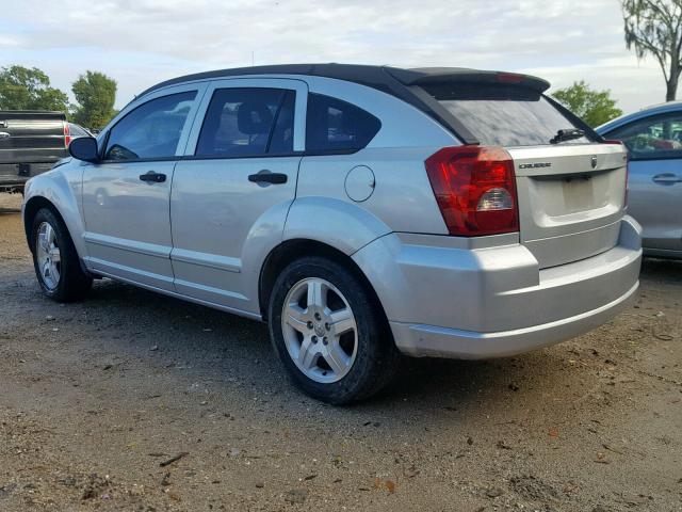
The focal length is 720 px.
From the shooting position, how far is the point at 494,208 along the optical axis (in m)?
3.19

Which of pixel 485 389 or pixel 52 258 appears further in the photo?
pixel 52 258

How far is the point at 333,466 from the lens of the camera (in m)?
3.11

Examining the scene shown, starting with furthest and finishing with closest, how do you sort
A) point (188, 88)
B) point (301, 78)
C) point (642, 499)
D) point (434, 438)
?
1. point (188, 88)
2. point (301, 78)
3. point (434, 438)
4. point (642, 499)

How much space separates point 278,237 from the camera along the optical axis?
12.6 feet

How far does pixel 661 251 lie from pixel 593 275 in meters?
3.35

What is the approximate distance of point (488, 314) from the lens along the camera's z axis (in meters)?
3.13

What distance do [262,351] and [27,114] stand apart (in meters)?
8.93

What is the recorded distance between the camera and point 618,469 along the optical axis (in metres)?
3.06

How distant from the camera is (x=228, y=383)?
4105 millimetres

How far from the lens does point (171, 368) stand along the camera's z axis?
172 inches

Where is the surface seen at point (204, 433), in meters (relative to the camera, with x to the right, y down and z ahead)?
(-0.65, 0.85, 3.43)

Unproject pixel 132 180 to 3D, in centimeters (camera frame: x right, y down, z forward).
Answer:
(-143, -51, 492)

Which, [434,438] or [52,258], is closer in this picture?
[434,438]

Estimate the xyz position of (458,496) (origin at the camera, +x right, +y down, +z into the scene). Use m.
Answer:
(0.47, 0.96, 2.86)

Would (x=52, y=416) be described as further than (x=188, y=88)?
No

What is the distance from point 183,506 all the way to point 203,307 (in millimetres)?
3088

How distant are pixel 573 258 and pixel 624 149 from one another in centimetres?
92

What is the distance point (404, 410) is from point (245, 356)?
1.29m

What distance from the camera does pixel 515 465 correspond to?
3.10 m

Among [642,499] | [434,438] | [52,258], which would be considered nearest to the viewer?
[642,499]

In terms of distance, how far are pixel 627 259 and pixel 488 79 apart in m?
1.23

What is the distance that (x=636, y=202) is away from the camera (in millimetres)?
6496
